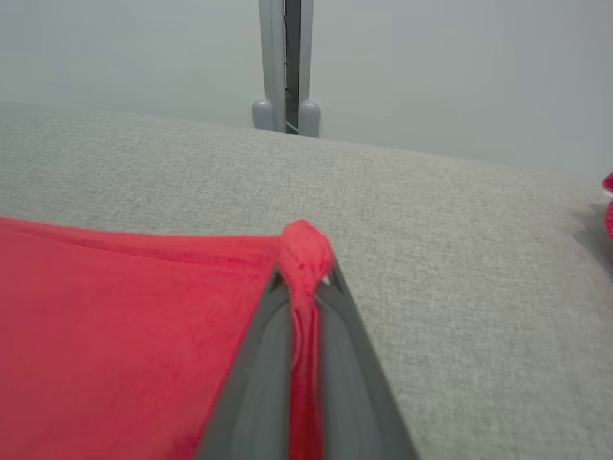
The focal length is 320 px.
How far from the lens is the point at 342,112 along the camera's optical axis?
0.583 m

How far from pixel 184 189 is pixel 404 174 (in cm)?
14.8

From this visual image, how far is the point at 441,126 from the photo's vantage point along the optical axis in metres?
0.561

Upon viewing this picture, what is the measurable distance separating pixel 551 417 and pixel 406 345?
0.184 feet

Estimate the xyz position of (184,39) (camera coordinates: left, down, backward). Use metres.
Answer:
(0.202, -0.316, -0.534)

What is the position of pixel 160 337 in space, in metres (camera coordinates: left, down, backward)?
(0.055, 0.040, -0.114)

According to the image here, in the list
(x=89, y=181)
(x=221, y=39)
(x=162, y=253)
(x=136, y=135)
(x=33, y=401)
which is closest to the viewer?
(x=33, y=401)

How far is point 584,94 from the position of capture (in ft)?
1.563

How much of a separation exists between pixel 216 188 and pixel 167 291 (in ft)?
0.260

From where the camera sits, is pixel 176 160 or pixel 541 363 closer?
pixel 541 363

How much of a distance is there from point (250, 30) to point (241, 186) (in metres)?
0.430

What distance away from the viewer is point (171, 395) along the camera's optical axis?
0.328 ft

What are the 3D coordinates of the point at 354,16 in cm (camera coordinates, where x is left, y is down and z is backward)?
(-7.1, -31.8, -47.8)

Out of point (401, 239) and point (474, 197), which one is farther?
point (474, 197)

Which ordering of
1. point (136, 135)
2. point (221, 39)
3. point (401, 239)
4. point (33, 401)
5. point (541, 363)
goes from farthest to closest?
1. point (221, 39)
2. point (136, 135)
3. point (401, 239)
4. point (541, 363)
5. point (33, 401)

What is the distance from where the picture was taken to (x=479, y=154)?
579 millimetres

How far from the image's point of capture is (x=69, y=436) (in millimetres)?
89

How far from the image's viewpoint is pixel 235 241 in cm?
15.3

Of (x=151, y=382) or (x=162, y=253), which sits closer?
(x=151, y=382)

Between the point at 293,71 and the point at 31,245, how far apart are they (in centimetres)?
52.1

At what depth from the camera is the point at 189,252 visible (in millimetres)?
146

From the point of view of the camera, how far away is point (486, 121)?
53.9 cm

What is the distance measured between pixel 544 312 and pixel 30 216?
0.853 ft
